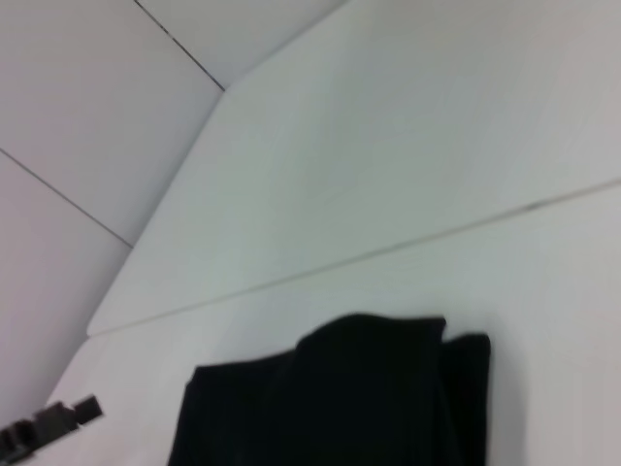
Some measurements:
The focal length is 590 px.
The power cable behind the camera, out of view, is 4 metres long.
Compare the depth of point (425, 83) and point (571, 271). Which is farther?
Point (425, 83)
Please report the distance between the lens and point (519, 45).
~54.0 cm
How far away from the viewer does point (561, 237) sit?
~37.0 cm
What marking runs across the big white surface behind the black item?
A thin, straight dark line
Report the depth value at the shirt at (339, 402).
~39.3 cm
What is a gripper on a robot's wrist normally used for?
It is used to grasp and hold objects.
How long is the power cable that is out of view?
The power cable is 4 metres long.
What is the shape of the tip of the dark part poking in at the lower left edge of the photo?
Blocky, roughly rectangular
